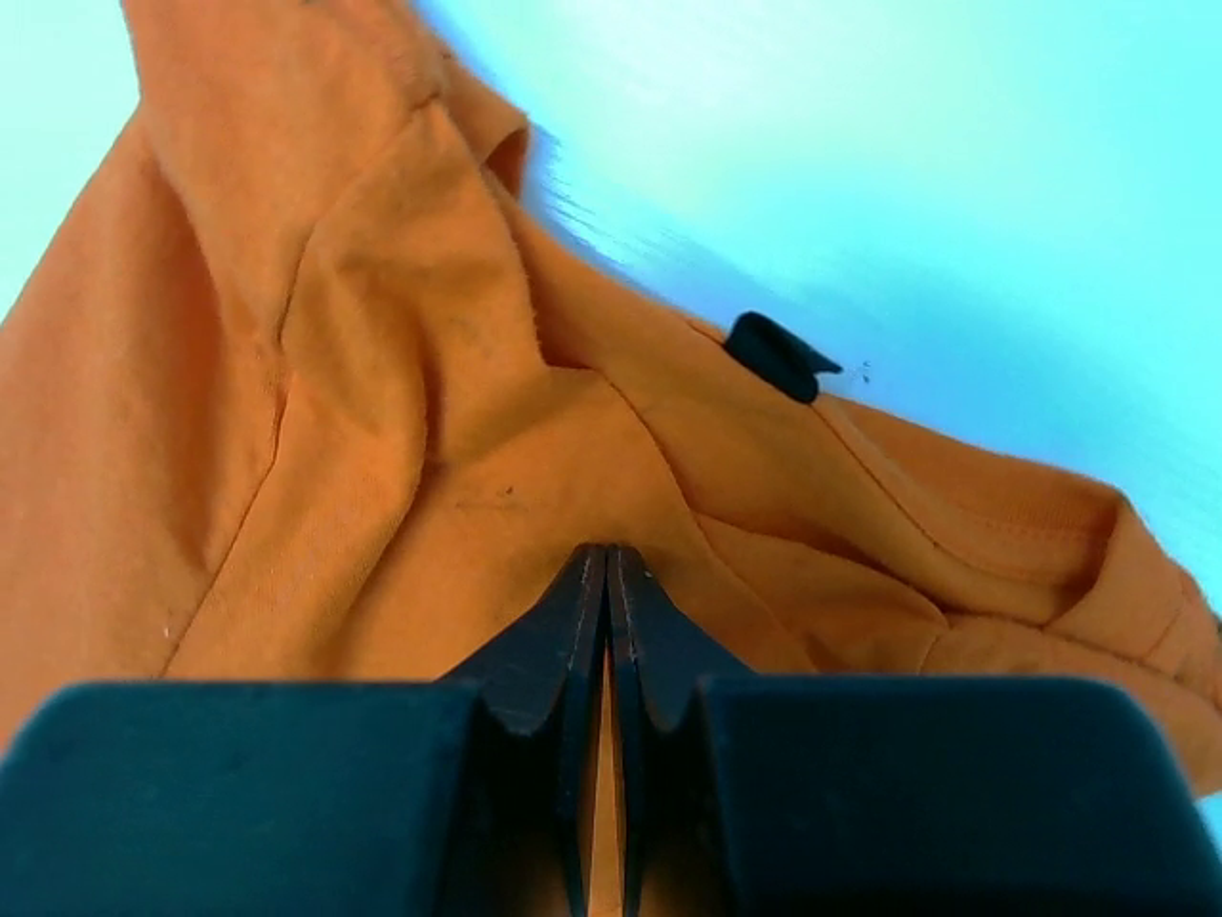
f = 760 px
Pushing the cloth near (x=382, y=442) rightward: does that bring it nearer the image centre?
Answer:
yes
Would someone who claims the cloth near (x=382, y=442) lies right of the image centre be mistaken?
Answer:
yes
